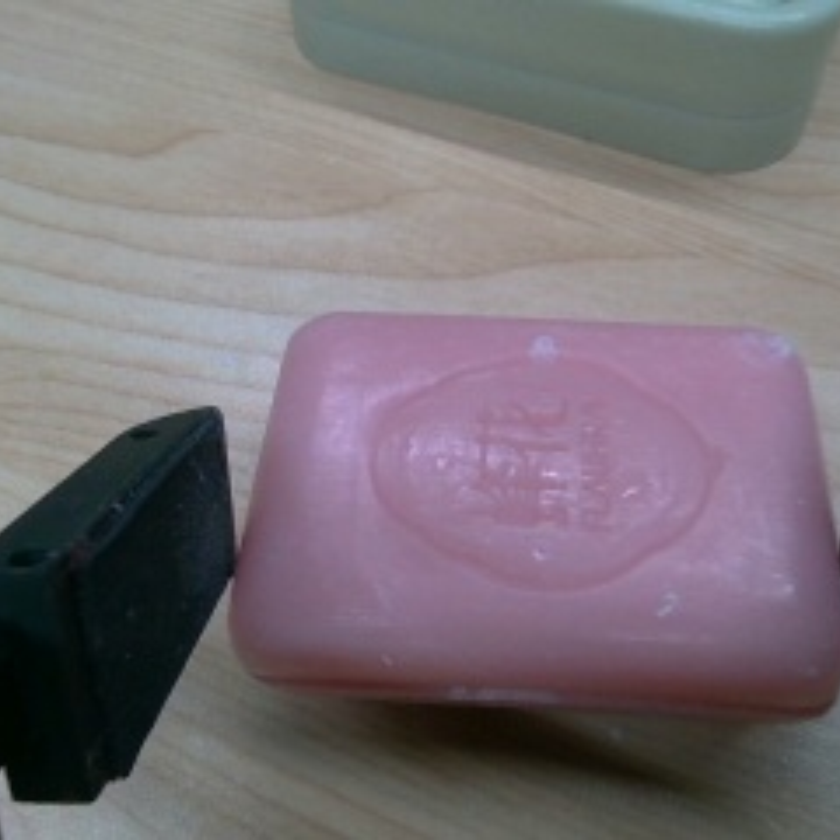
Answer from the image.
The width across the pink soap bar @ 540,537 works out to 6.5 cm.
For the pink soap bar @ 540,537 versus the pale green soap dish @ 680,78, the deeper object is the pale green soap dish.
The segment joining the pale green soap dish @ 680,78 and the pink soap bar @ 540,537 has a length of 10.6 cm.
